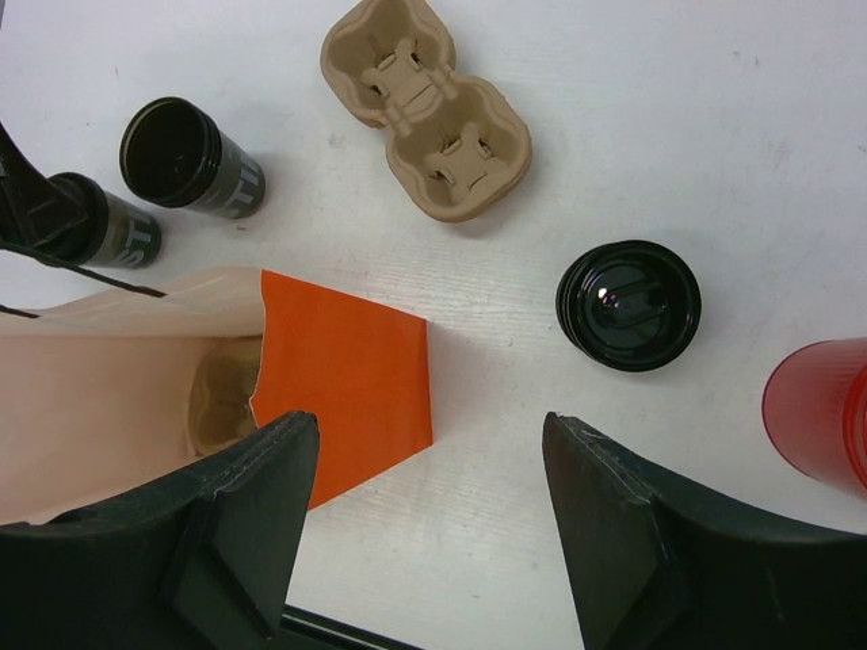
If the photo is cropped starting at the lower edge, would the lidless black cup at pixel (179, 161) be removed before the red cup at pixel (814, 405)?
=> No
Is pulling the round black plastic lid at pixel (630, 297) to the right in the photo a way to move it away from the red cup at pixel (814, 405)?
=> No
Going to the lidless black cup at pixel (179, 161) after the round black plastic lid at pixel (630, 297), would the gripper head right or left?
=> Left
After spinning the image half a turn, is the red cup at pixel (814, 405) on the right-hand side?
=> No
